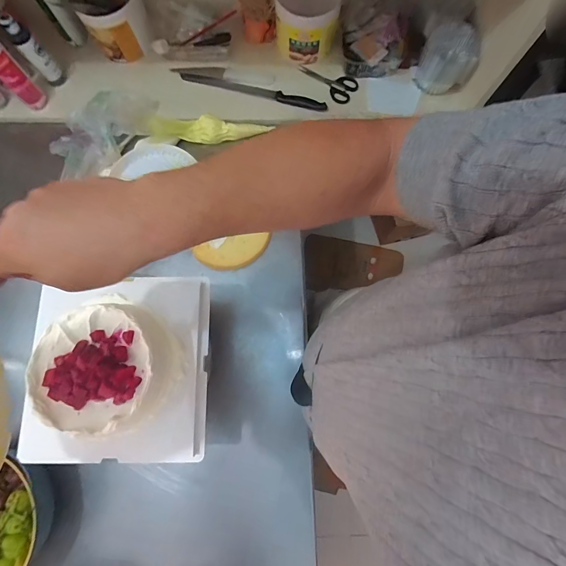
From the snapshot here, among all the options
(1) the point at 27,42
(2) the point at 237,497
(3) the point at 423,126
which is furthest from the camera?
(1) the point at 27,42

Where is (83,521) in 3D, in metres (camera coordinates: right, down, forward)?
(-0.404, 0.485, 0.653)

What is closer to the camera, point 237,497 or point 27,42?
point 237,497

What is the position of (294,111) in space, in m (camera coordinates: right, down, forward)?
(0.028, -0.411, 0.762)

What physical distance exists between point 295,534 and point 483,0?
43.93 inches

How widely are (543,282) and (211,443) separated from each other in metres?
0.605

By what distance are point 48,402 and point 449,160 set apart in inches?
22.19

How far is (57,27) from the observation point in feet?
2.509

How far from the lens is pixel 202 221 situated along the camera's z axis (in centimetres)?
22.3

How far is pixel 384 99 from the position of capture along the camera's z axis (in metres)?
0.785

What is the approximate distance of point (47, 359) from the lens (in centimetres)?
47.1

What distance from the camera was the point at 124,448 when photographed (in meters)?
0.489

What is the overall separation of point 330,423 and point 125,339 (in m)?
0.314

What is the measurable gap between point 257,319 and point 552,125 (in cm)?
56.6

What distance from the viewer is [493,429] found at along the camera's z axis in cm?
19.0

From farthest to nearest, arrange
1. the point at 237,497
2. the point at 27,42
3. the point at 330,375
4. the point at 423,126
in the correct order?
the point at 27,42
the point at 237,497
the point at 330,375
the point at 423,126

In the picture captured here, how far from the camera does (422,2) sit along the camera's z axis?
2.271 feet

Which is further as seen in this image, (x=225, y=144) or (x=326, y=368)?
(x=225, y=144)

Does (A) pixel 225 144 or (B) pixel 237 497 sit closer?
(B) pixel 237 497

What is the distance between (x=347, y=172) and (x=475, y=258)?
11.2 centimetres

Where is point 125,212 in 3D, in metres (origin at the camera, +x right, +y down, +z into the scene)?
(-0.100, -0.044, 0.202)

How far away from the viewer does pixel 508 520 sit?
0.172 m

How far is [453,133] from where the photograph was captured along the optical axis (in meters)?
0.225
